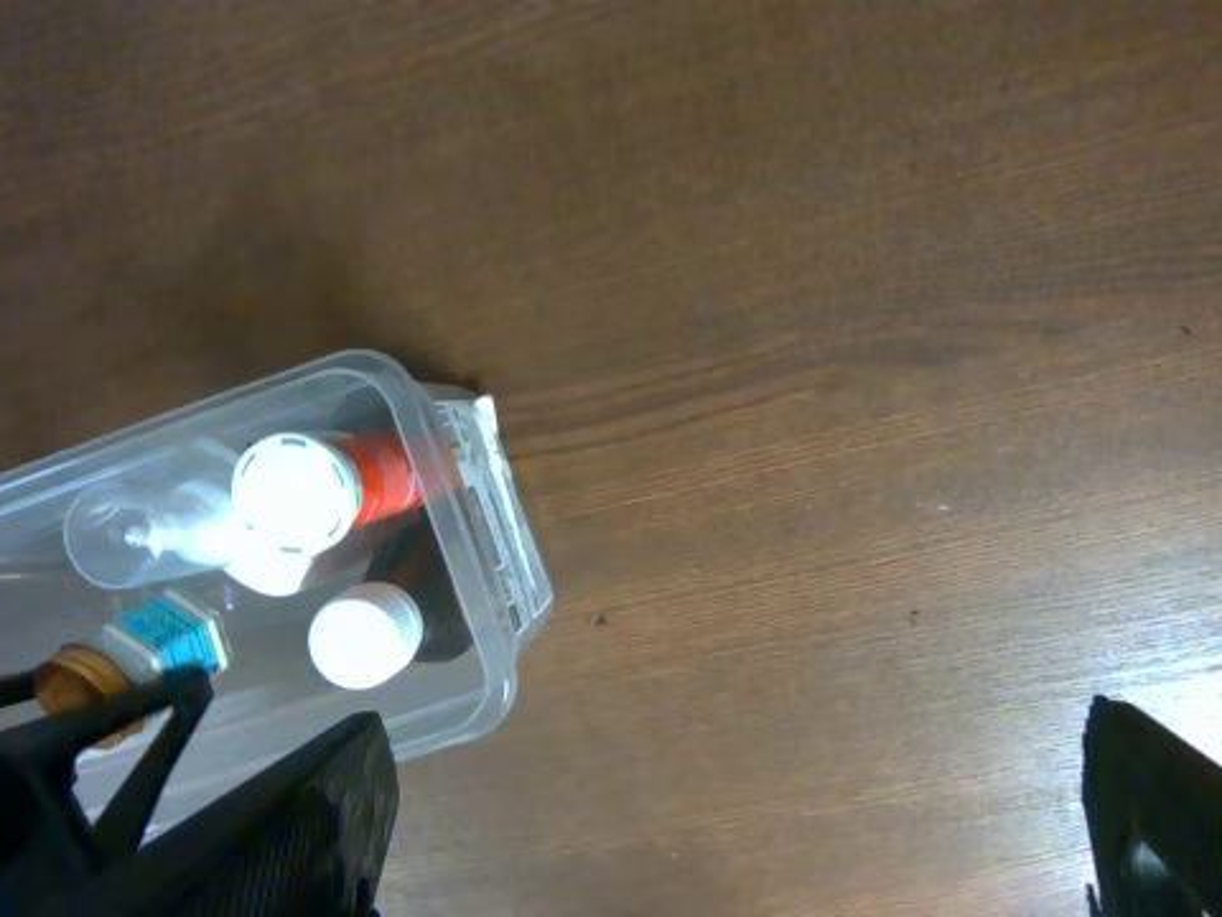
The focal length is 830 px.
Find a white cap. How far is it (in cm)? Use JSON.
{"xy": [365, 638], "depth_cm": 25.3}
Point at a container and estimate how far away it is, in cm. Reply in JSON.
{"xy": [26, 610], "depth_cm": 39.2}
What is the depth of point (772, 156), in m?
0.340
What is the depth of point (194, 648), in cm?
31.5
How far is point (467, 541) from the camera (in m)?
0.269
